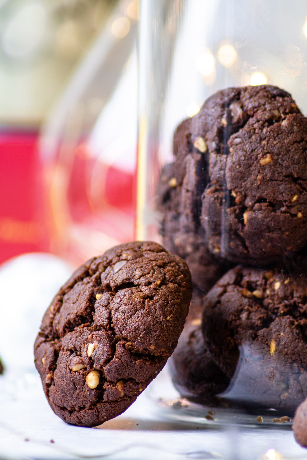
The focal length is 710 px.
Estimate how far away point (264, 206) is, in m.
0.23
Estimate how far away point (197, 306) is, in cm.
25.7
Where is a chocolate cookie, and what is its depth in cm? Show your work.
Pixel: (112, 331)
Edge pixels: (58, 414), (164, 250)
Apparent size = √((164 - 58)² + (414 - 250)²) = 195 px
True size ≈ 6.3 cm
Depth = focal length · true size / apparent size = 710 · 6.3 / 195 = 22.9 cm
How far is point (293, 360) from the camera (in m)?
0.23
